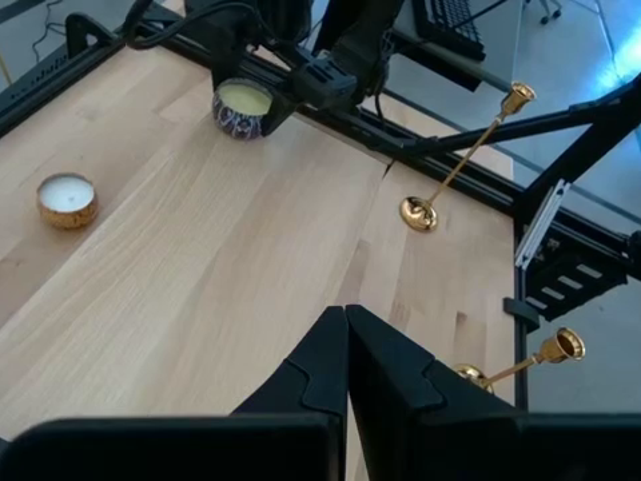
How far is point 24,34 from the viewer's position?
185.0 cm

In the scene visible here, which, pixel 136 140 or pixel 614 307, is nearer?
pixel 136 140

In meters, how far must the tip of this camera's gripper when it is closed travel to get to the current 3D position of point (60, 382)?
0.236

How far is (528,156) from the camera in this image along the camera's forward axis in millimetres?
2228

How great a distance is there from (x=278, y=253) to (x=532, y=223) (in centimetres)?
51.8

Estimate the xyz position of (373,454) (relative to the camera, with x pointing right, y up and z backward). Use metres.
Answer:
(0.010, -0.040, -0.081)

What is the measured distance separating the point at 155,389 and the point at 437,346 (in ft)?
1.274

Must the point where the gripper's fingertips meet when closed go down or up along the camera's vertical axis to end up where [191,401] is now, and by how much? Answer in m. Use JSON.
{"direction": "down", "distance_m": 0.087}

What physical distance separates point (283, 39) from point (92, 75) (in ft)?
1.349

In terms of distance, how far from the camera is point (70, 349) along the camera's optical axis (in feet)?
0.898

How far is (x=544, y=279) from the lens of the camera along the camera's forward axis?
0.859 meters

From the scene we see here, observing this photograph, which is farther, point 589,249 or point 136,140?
point 589,249

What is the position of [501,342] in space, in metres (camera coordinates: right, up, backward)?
(0.251, -0.142, -0.611)

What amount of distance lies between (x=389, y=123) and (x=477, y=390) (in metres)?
0.760

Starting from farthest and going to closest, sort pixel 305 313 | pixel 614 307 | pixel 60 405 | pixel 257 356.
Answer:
pixel 614 307 > pixel 305 313 > pixel 257 356 > pixel 60 405

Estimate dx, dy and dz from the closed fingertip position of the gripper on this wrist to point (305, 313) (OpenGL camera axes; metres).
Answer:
(-0.018, -0.039, -0.240)

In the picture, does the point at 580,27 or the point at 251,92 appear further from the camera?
the point at 580,27

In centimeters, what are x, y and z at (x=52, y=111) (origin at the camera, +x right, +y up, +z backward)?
(-36.1, 17.4, -56.2)

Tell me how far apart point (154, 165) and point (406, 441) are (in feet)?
1.893

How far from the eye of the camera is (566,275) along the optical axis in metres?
0.844

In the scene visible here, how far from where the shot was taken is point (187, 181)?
38.6cm

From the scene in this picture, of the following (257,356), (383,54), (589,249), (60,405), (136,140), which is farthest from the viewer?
(589,249)

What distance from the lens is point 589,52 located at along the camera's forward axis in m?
3.545

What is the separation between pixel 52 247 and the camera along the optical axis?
0.455 m

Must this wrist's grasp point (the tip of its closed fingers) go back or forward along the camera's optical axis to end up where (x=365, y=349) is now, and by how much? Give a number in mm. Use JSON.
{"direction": "back", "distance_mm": 28}

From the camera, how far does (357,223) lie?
1.406ft

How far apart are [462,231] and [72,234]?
0.568 metres
